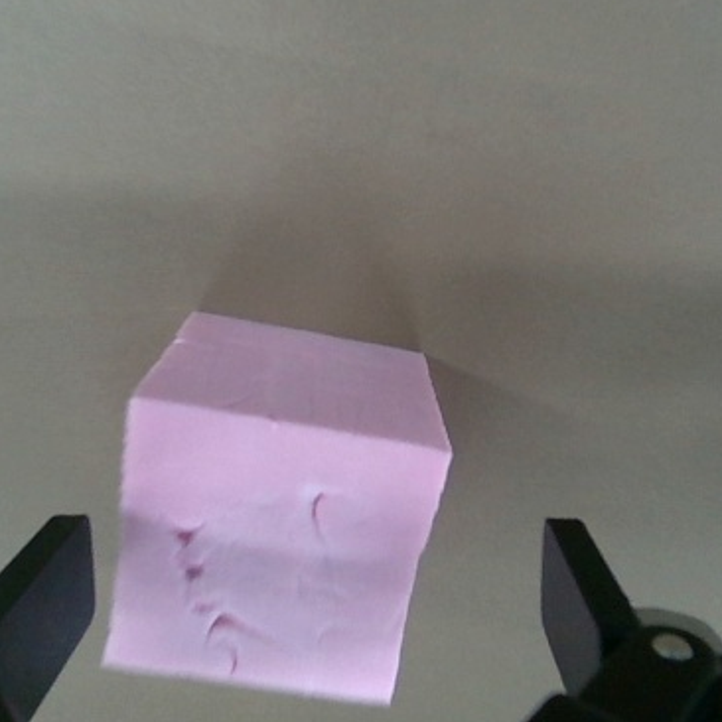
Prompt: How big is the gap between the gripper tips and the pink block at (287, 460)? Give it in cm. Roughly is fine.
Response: My estimate: 3 cm.

